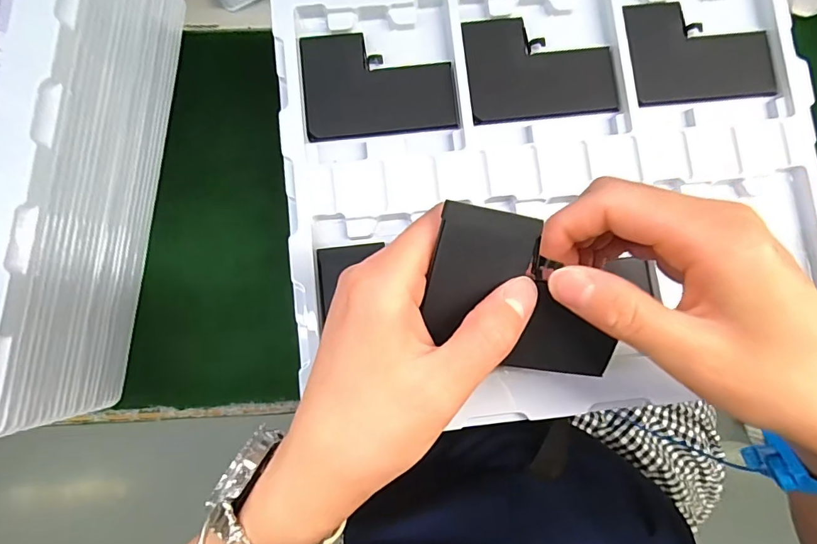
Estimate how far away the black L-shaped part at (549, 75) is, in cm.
29.1
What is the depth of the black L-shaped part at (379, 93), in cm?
28.6
